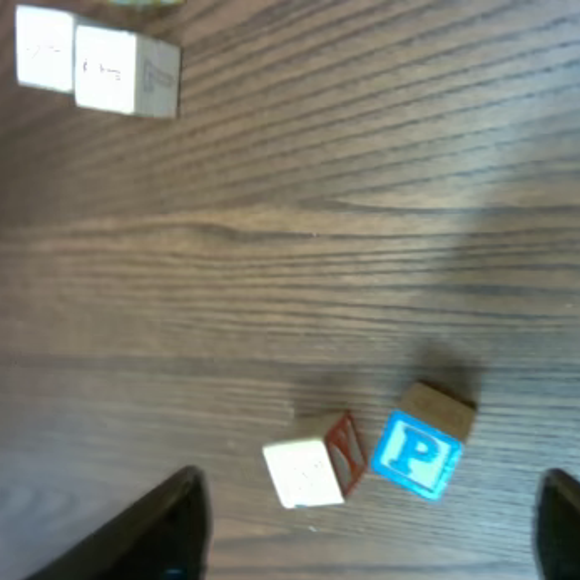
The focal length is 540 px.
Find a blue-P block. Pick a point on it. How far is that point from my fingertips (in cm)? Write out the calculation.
Where the fingertips would meet: pixel (368, 497), depth ≈ 9.5 cm
Blue-P block: pixel (417, 457), depth ≈ 20.4 cm
Ahead = object depth - fingertip depth = 20.4 - 9.5 = 10.9 cm
Right of the fingertips ≈ 1.8 cm
Down from the fingertips ≈ 2.5 cm
Straight-line distance = √(ahead² + right² + down²) = √(10.9² + 1.8² + 2.5²) = 11.3 cm
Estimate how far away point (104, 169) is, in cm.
26.6
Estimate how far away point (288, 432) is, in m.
0.242
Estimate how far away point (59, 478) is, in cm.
33.1
